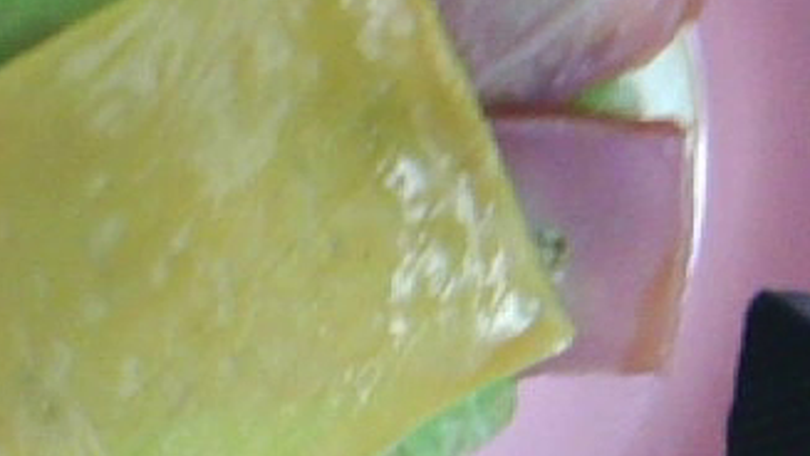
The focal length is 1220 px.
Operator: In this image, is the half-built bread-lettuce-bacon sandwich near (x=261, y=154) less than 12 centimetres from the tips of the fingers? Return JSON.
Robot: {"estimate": true}
